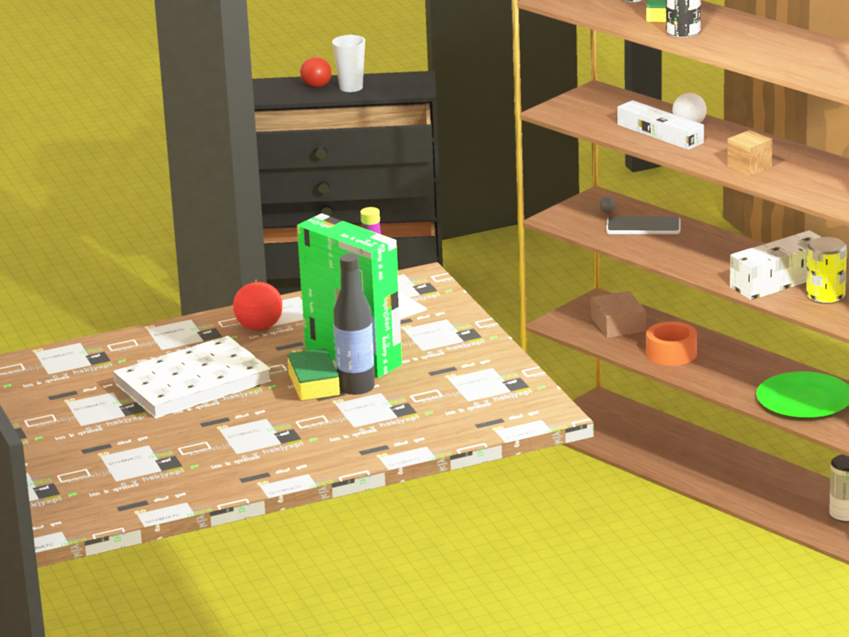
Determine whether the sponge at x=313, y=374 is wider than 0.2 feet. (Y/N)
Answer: Y
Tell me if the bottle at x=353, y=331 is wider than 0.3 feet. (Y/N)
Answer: N
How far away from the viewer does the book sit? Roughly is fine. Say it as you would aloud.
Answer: fifteen feet
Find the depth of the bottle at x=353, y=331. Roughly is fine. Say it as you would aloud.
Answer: fifteen feet
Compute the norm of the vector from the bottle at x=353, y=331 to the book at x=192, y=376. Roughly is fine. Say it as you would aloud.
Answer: one foot
